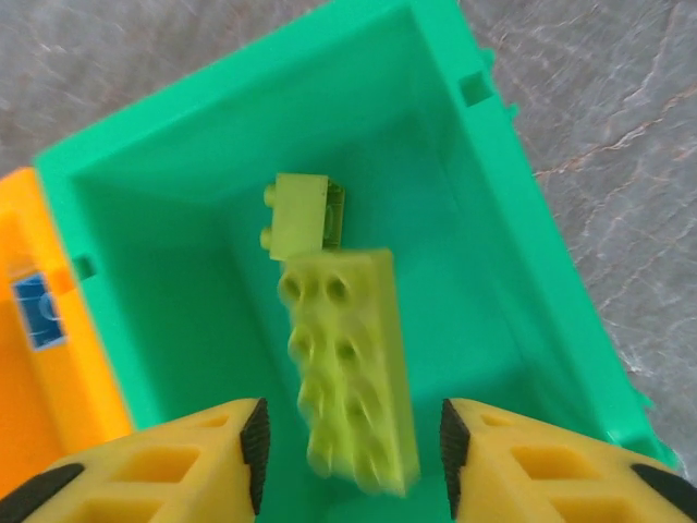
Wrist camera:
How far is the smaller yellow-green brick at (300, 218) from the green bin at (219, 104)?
About 48 mm apart.
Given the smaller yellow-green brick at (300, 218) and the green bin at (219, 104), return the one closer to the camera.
The green bin, by the look of it.
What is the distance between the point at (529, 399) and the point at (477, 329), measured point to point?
Around 34 mm, point to point.
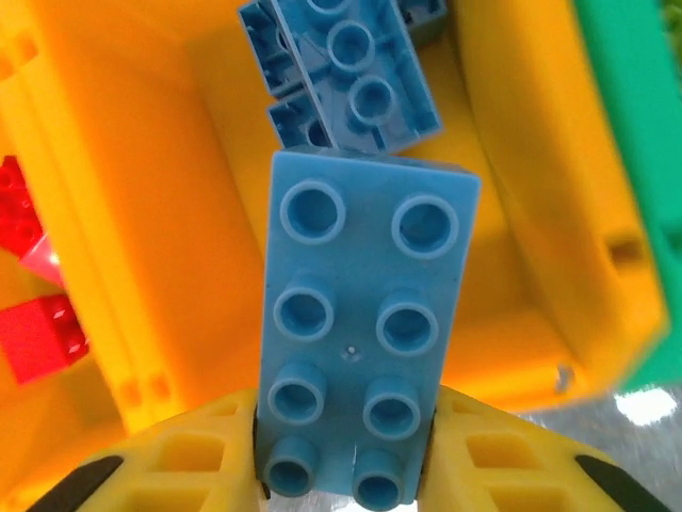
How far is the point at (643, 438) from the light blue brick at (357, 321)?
About 162 mm apart.
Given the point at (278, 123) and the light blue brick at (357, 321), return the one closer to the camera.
The light blue brick at (357, 321), by the look of it.
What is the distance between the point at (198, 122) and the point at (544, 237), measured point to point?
Around 127 mm, point to point.
